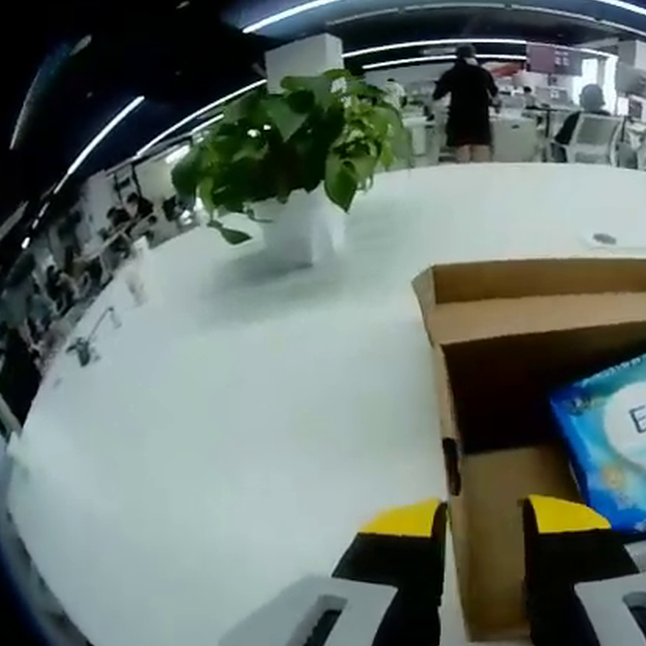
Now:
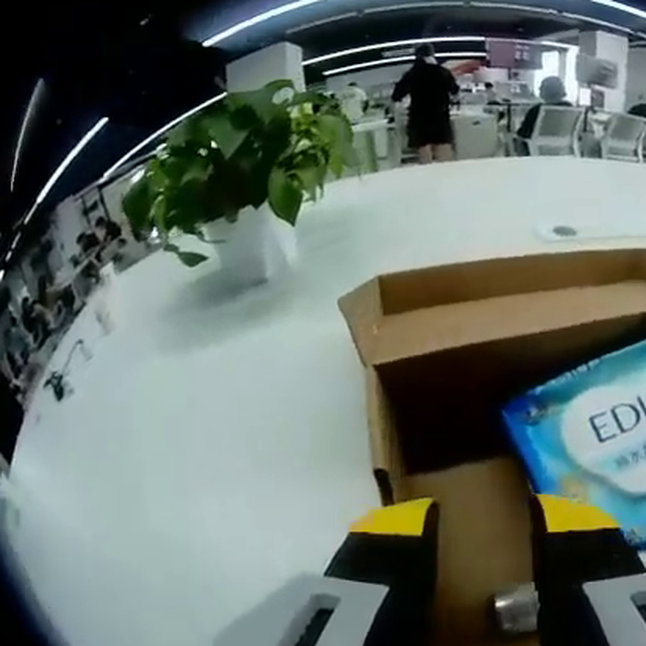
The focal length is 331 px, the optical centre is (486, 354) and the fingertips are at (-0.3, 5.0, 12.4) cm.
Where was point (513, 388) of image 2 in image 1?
[562, 379]
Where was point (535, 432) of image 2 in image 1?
[579, 421]
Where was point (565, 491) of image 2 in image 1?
[604, 478]
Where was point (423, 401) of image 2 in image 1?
[480, 384]
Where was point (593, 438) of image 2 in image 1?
[633, 429]
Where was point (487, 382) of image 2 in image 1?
[538, 371]
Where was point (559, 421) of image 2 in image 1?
[601, 412]
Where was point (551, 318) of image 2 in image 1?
[598, 316]
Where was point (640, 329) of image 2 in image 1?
out of view
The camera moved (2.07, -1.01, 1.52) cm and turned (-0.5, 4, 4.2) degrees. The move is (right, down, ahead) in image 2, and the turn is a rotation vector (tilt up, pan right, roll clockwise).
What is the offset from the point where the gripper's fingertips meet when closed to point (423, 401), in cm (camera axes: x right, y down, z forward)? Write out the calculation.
Match in image 1: (480, 384)
Lens distortion: small
With the camera's turn undone = (480, 384) rotated by (0.5, -4, -4.2) degrees = (459, 382)
Parallax in x = 459 - 423 = 36 px
Pixels from centre = 459 - 486 = -27 px
Depth = (focal length * move right - pixels from centre * move ahead) / parallax = (331 * 2.07 - (-27) * 1.52) / 36 = (685.17 - (-41.04)) / 36 = 726.21 / 36 = 20.2 cm
Right of the camera = (x - centre x) * depth / focal length = (423 - 486) * 20.2 / 331 = -3.8 cm
Down from the camera = (y - centre y) * depth / focal length = (401 - 354) * 20.2 / 331 = 2.9 cm
From the fingertips = (right, down, depth) - fingertips = (-3.8, 2.9, 20.2) - (-0.3, 5.0, 12.4) = (-3.5, -2.1, 7.8) cm
Between the fingers? no
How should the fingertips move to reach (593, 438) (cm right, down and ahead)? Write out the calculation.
Match in image 1: (633, 429)
Lens distortion: significant, but it mostly cancels in the depth
With the camera's turn undone = (633, 429) rotated by (0.5, -4, -4.2) degrees = (611, 414)
Parallax in y = 414 - 438 = -24 px
Pixels from centre = 414 - 354 = 60 px
Depth = (focal length * move down - pixels from centre * move ahead) / parallax = (331 * (-1.01) - 60 * 1.52) / (-24) = (-334.31 - 91.2) / (-24) = -425.51 / (-24) = 17.7 cm
Right of the camera ≈ 6.1 cm
Down from the camera ≈ 4.8 cm
From the fingertips = (right, down, depth) - fingertips = (6.1, 4.8, 17.7) - (-0.3, 5.0, 12.4) = (6.4, -0.2, 5.3) cm
Between the fingers? no
